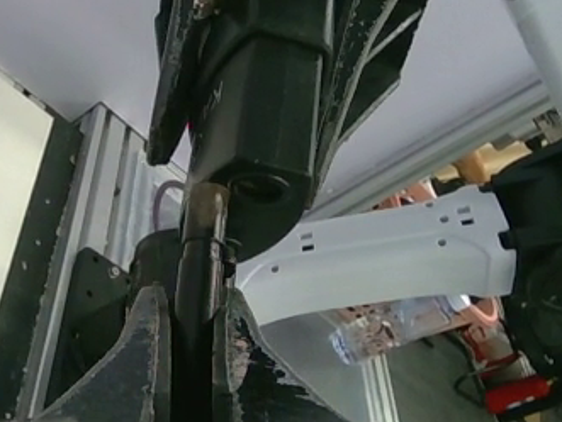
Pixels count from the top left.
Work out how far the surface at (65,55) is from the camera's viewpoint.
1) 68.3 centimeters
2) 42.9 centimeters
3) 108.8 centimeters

1)

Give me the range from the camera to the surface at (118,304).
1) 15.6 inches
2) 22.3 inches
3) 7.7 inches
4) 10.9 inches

2)

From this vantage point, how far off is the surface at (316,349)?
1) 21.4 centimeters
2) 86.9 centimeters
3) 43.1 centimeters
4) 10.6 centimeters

2)

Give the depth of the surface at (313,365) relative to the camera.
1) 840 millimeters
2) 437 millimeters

1)

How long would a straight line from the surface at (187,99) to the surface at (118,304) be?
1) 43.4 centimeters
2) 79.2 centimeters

1)

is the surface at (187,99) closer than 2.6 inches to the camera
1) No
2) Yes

1)

